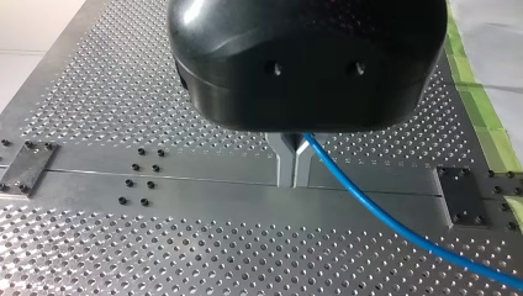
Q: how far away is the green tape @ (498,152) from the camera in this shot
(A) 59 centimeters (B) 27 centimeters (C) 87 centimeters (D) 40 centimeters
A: (A) 59 centimeters
